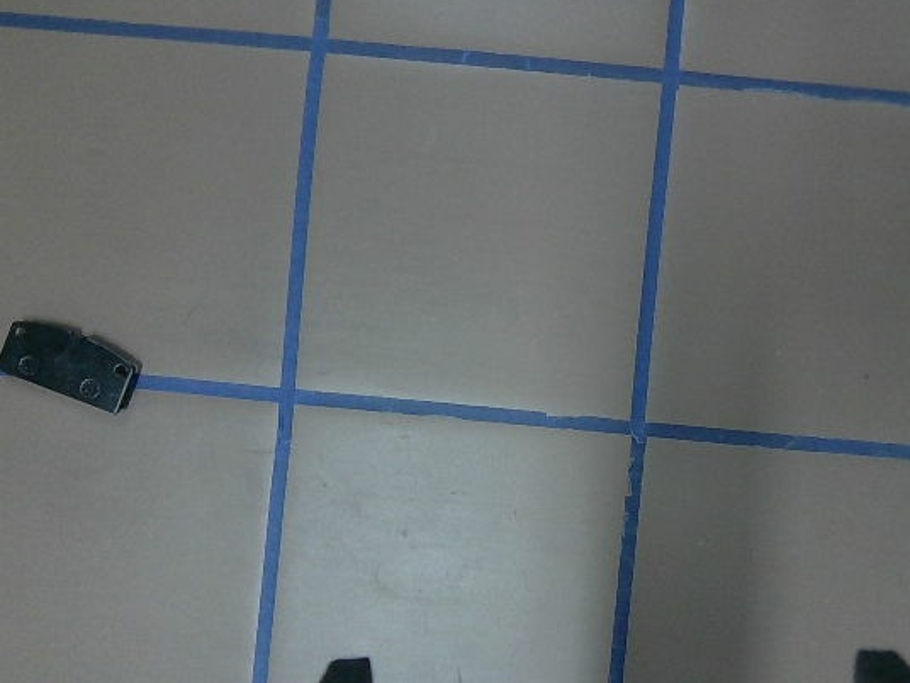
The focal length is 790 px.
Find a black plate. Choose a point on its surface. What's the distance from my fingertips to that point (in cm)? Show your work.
Where the fingertips would meet: at (608, 671), depth ≈ 16.0 cm
Black plate: at (70, 369), depth ≈ 52.6 cm
Ahead = object depth - fingertip depth = 52.6 - 16.0 = 36.6 cm
Right of the fingertips ≈ -33.2 cm
Down from the fingertips ≈ -7.0 cm
Distance = √(ahead² + right² + down²) = √(36.6² + (-33.2)² + (-7.0)²) = 49.9 cm
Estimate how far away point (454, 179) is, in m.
0.535
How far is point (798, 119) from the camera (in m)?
0.534
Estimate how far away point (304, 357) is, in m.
0.536
